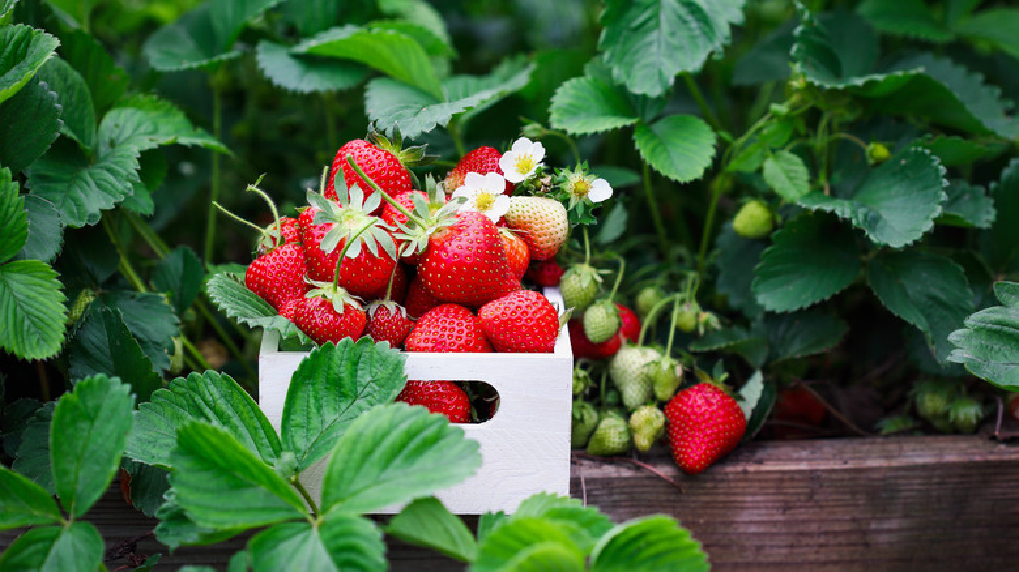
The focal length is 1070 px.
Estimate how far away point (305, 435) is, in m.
0.462
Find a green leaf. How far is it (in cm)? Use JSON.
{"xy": [396, 459], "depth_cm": 42.0}
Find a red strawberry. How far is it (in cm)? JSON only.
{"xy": [467, 263], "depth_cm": 48.0}
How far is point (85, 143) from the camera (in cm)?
56.5
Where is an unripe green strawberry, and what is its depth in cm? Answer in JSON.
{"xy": [632, 375], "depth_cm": 56.5}
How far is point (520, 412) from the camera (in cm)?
48.2
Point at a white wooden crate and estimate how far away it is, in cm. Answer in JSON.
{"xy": [499, 438], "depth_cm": 48.7}
